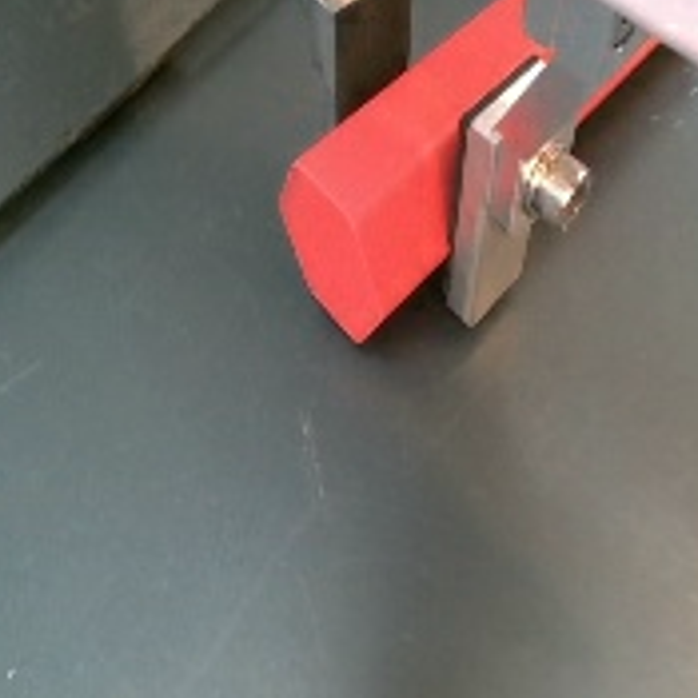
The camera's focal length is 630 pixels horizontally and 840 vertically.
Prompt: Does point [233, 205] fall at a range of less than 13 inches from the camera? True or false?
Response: True

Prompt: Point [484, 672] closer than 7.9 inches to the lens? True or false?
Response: True

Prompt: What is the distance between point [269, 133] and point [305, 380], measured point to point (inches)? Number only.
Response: 2.5

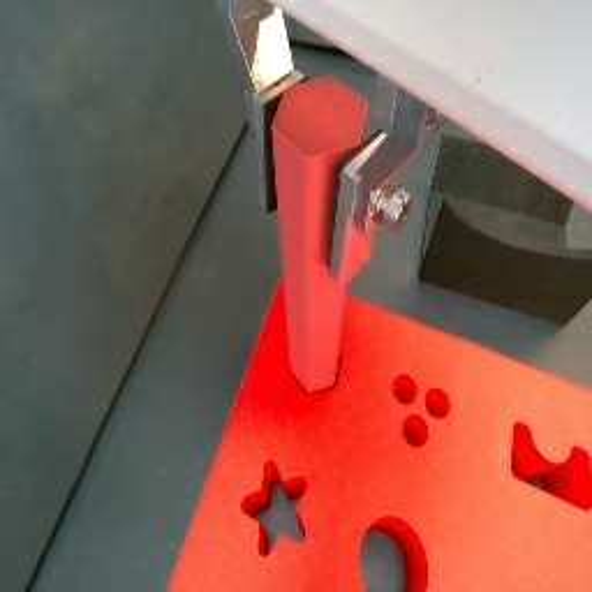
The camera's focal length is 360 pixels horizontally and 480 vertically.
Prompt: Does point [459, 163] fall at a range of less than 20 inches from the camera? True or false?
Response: True

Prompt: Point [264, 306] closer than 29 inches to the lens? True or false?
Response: True

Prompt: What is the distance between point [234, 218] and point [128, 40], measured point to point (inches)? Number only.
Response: 5.9

